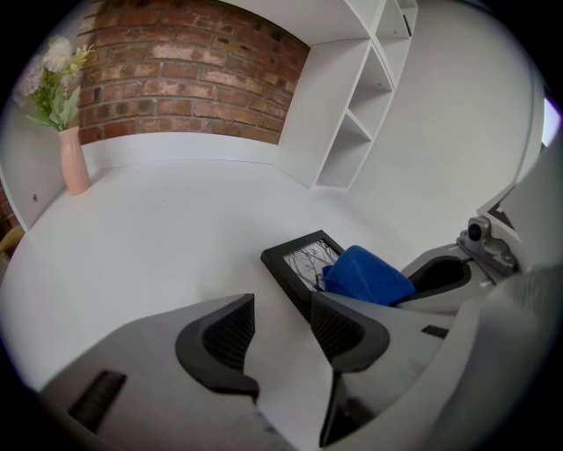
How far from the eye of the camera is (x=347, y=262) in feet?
0.388

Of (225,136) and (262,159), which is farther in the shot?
(262,159)

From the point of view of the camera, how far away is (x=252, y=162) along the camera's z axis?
0.464 m

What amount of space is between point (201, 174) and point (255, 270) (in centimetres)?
26.9

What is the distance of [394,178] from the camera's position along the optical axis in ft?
1.601

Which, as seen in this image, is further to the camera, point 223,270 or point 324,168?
point 324,168

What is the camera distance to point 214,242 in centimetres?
14.4

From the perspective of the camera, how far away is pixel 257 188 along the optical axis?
0.290 meters

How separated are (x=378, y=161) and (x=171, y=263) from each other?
0.809 metres

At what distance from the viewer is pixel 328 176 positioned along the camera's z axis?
24.62 inches

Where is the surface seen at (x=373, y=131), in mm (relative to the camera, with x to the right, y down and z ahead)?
(385, -394, 423)

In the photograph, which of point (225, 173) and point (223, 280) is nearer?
point (223, 280)

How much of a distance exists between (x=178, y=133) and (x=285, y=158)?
0.361m

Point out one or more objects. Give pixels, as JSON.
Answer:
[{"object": "brick wall", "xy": [177, 80]}]

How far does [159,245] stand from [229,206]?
0.384ft

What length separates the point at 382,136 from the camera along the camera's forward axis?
0.509 m

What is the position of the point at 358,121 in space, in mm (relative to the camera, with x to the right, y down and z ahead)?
(237, -323, 314)

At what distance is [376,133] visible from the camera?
16.53 inches
